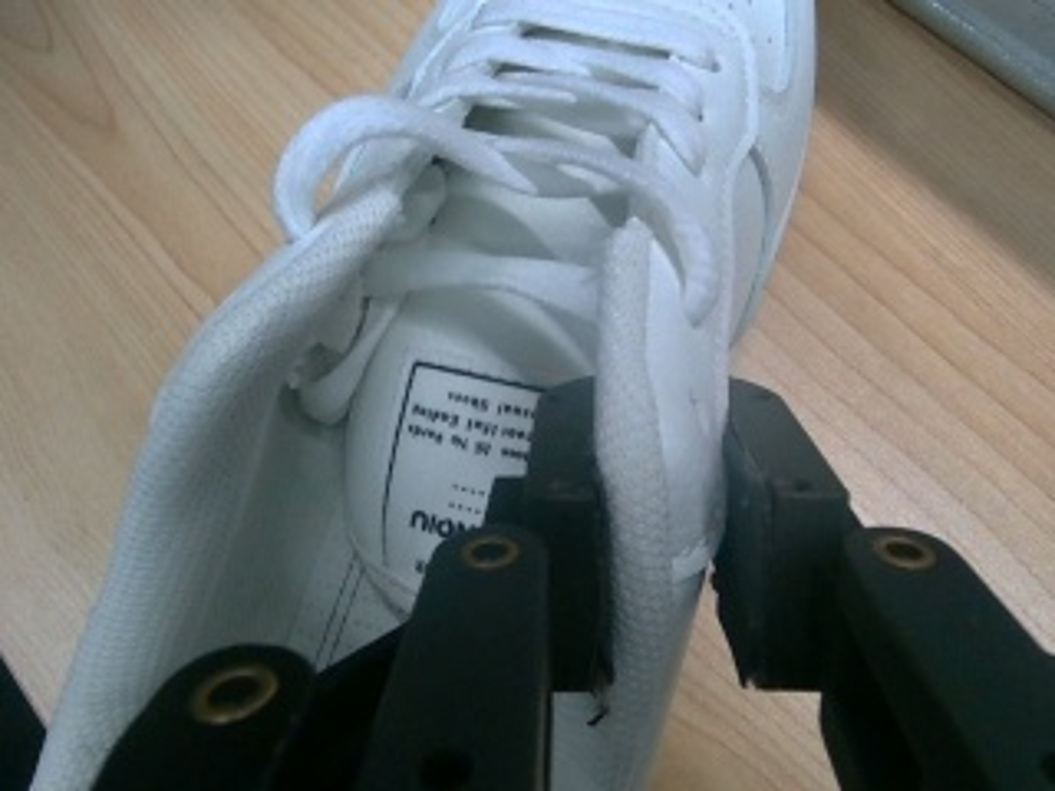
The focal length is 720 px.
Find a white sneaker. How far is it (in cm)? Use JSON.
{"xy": [532, 248], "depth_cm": 10.8}
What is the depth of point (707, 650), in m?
0.166
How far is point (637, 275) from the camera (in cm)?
8.6
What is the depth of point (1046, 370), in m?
0.184
